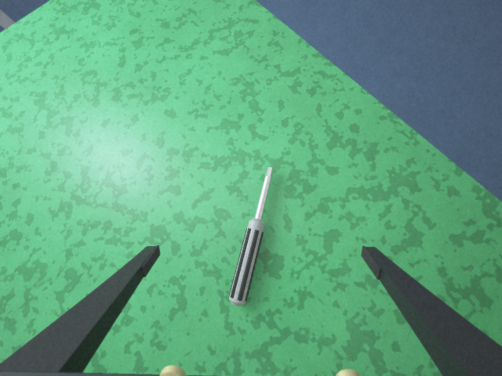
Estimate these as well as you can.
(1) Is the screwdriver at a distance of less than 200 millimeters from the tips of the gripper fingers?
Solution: Yep
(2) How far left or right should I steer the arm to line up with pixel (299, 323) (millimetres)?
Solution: Right by 33 millimeters
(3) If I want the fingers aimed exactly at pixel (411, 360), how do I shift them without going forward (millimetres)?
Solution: Right by 114 millimeters and down by 111 millimeters
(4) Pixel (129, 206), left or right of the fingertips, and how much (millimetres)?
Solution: Left by 131 millimeters
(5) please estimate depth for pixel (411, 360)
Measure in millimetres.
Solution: About 175 millimeters
